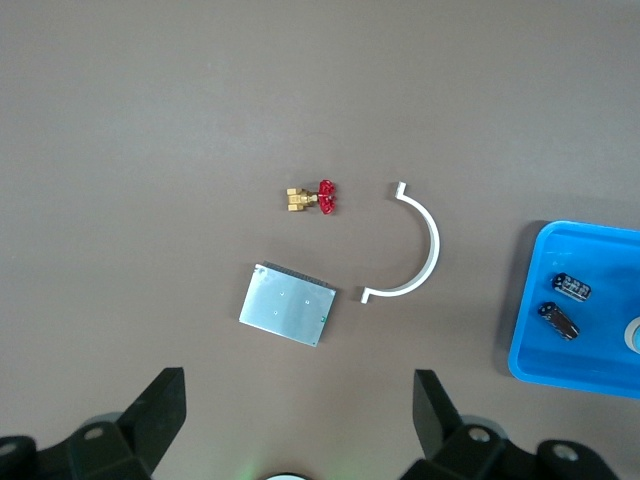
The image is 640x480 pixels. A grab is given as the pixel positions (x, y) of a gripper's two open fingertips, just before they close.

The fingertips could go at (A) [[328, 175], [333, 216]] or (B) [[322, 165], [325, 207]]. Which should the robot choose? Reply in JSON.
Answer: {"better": "A", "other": "finger_hits_object"}

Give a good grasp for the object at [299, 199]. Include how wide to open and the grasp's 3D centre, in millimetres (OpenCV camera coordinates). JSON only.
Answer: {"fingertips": [[320, 216], [322, 175]], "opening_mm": 64, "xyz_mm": [-3, -74, 606]}

